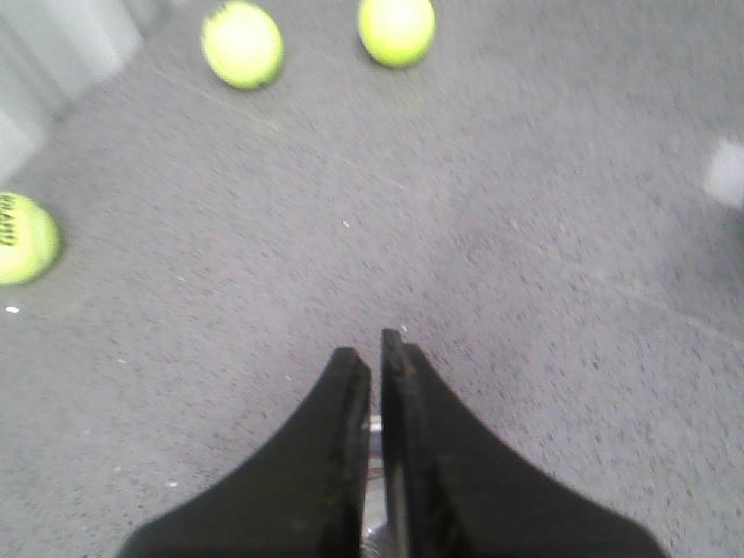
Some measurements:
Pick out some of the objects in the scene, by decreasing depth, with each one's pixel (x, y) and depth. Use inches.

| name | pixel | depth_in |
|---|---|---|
| yellow-green tennis ball | [394, 33] | 19.1 |
| yellow-green tennis ball | [241, 42] | 19.0 |
| yellow-green tennis ball | [29, 236] | 16.4 |

